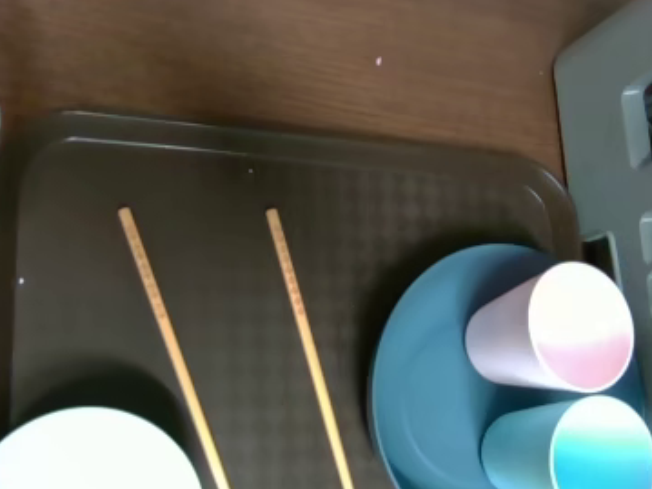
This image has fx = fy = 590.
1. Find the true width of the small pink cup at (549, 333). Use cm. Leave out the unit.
6.8
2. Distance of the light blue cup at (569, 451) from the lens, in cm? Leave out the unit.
37.1
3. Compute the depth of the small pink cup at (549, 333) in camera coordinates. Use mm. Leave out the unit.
362
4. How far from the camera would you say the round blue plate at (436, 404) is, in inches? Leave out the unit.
15.8
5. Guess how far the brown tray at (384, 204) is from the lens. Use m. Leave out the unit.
0.416
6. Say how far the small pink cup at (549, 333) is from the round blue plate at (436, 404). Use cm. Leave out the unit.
8.6
